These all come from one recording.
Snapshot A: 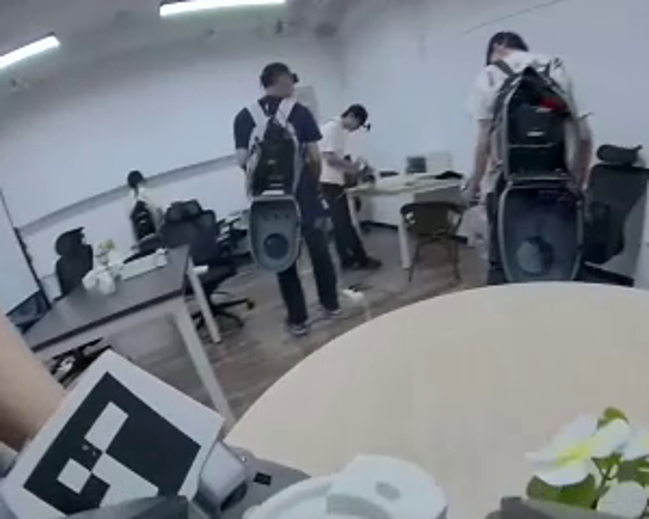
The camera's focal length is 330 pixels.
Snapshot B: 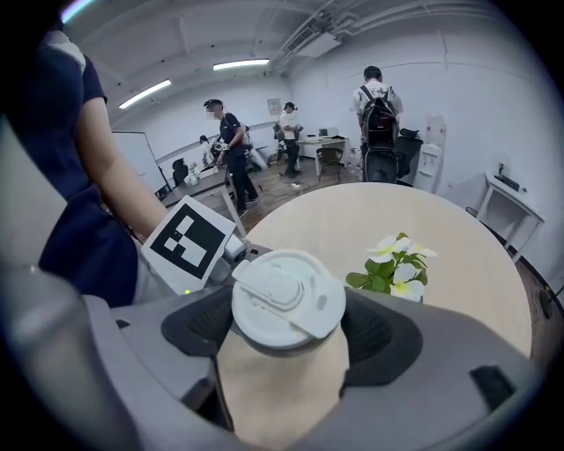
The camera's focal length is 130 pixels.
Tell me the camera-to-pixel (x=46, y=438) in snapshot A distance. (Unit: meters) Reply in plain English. Roughly 0.08 metres from the viewpoint.
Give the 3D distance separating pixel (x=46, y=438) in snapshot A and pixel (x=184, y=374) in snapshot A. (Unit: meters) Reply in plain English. My estimate is 2.24 metres.
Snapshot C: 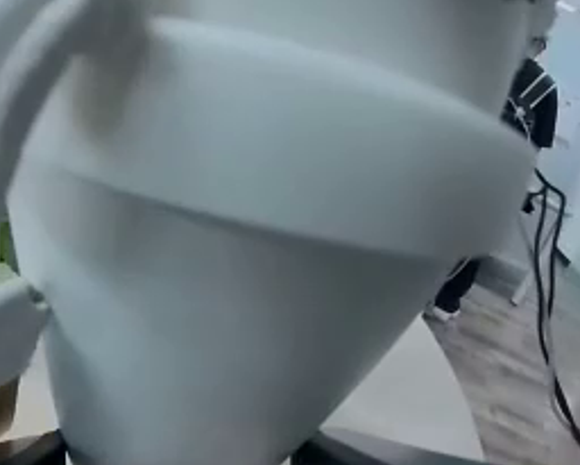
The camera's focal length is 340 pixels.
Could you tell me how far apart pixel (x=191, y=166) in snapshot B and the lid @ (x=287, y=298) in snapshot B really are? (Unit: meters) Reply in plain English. I get 2.24 metres.
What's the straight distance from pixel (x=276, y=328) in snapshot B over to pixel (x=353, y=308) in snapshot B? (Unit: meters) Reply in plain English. About 0.05 metres.
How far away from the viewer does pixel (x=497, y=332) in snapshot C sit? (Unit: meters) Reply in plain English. It's roughly 2.09 metres from the lens.
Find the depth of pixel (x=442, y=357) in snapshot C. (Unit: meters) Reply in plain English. That's 0.30 metres.
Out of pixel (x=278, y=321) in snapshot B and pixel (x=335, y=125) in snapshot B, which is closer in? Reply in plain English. Going with pixel (x=278, y=321) in snapshot B.
